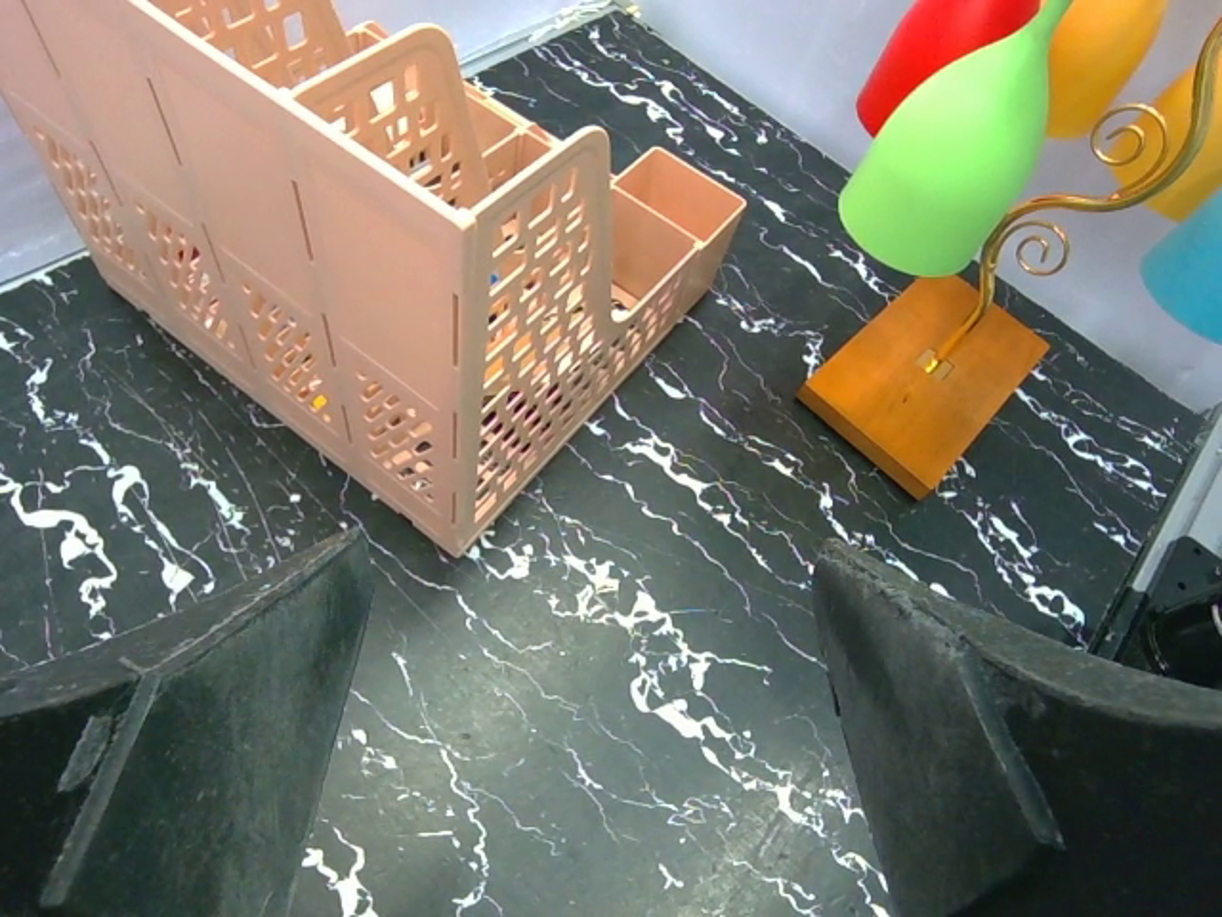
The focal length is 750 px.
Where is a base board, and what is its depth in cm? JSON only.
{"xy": [913, 421], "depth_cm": 55.4}
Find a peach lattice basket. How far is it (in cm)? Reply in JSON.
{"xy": [430, 277], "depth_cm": 26.3}
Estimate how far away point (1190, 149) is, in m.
0.39
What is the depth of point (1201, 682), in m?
0.48
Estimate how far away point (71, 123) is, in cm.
36.5
